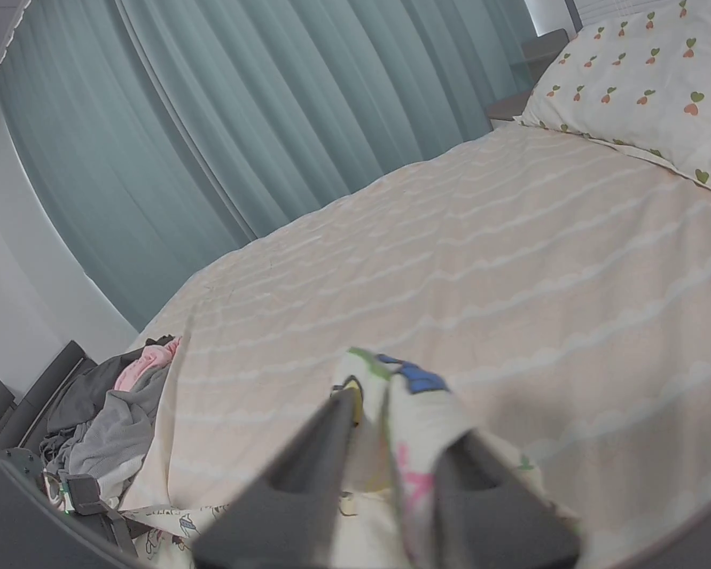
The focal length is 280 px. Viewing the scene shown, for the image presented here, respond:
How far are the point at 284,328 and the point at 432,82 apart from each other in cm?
114.6

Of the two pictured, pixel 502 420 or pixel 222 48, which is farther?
pixel 222 48

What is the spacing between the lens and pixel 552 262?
0.880ft

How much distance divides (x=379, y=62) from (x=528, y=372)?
1.240 metres

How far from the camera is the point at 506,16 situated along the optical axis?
0.742 metres

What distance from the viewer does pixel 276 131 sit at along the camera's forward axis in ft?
3.744

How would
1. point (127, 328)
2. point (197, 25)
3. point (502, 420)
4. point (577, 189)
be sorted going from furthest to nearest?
1. point (127, 328)
2. point (197, 25)
3. point (577, 189)
4. point (502, 420)

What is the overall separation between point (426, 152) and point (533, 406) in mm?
1210

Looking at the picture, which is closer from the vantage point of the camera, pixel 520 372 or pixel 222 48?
pixel 520 372

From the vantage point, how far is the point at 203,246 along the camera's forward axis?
62.30 inches

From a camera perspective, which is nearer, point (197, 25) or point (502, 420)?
point (502, 420)

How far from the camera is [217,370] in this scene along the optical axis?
1.552 ft

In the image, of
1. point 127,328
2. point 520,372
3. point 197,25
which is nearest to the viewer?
point 520,372

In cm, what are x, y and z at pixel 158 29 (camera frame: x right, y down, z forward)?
(-100.1, -118.1, 82.4)

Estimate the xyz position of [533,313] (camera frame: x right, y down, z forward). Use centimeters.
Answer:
(17.3, 3.3, 24.0)

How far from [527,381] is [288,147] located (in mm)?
1305

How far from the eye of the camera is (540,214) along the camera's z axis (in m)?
0.338

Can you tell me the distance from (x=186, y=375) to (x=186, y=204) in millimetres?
1262

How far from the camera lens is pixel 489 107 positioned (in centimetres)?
101.3

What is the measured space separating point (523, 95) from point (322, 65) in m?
0.902

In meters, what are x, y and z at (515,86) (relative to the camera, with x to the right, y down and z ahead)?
(0.734, -0.893, 0.940)

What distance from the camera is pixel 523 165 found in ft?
1.542

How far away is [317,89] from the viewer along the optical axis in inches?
40.26
